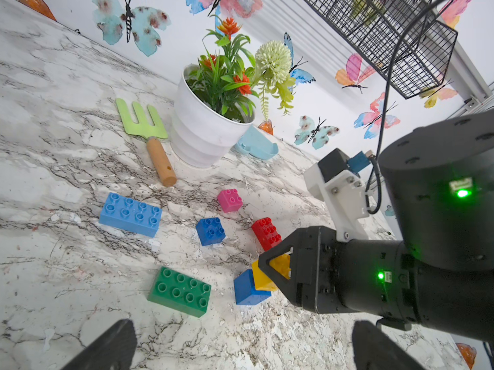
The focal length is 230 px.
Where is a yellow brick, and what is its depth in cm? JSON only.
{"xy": [264, 284], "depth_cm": 26.3}
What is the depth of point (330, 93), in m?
0.639
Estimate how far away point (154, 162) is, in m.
0.343
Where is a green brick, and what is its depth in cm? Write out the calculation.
Location: (181, 293)
Edges: (154, 282), (208, 303)
Size in the image = √((208 − 154)² + (303 − 282)²) = 58 px
True size ≈ 6.3 cm
Depth = focal length × true size ÷ size in the image = 230 × 6.3 ÷ 58 = 25.0 cm
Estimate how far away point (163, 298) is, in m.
0.237
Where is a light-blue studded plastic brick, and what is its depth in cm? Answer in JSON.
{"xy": [128, 214], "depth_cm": 26.2}
